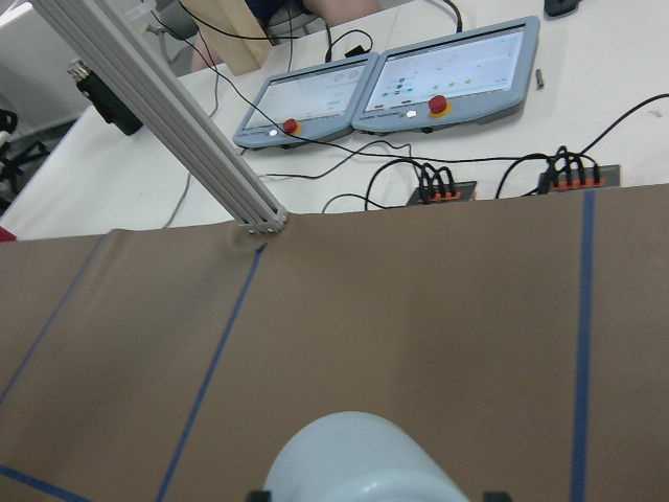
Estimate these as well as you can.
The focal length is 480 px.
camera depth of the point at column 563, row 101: 709 mm
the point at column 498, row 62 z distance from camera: 786 mm
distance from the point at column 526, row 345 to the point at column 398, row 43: 779 mm
